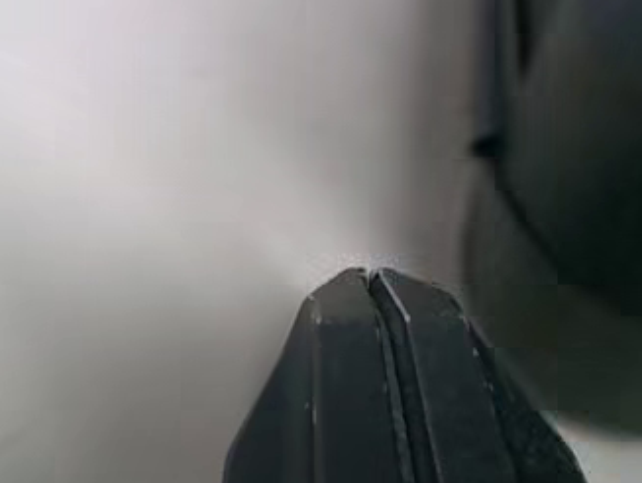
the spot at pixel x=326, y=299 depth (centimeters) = 7.9
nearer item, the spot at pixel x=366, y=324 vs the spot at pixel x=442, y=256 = spot at pixel x=366, y=324
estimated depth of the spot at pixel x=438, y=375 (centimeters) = 6.8
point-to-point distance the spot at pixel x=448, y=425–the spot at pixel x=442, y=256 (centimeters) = 5.8
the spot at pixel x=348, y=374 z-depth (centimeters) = 6.7
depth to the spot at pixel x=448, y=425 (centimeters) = 6.4
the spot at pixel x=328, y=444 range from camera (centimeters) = 6.1
